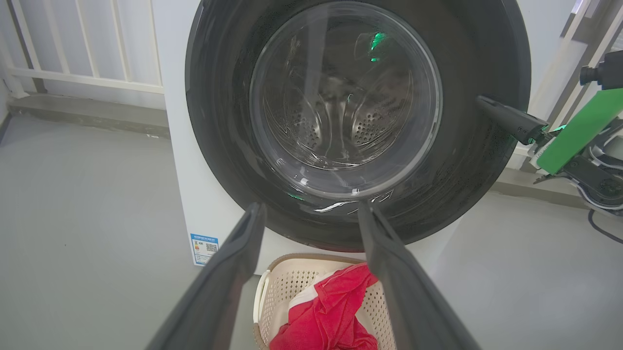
(1) Which sits in front relative to the camera, point x=286, y=277 or the washing machine door seen at x=341, y=96?
Solution: That's the washing machine door seen at x=341, y=96.
(2) Estimate the camera's range to point x=465, y=31. (in inches)
Solution: About 11.5 inches from the camera.
(3) Can you tell how far the perforated steel drum seen at x=365, y=131 is from the camera in inches?
Solution: Its depth is about 17.1 inches.
(4) What depth would a depth sensor at the camera report for point x=62, y=298 in inches?
Solution: Point x=62, y=298 sits about 19.8 inches away.
(5) Tell me if point x=106, y=271 is farther away than point x=545, y=107. Reply YES or NO.
Solution: NO.
(6) Find the distance between point x=464, y=300 and the camera. (in inches)
Solution: Close to 25.0 inches.
